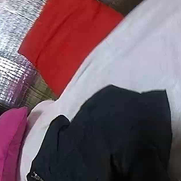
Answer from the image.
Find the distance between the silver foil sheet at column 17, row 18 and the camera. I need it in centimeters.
77.0
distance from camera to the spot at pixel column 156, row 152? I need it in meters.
0.139
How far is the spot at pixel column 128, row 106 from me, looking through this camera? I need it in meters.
0.199
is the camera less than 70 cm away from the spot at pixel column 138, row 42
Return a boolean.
True
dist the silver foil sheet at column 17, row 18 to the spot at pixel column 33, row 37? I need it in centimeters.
14.7
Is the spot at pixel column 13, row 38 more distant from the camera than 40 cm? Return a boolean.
True
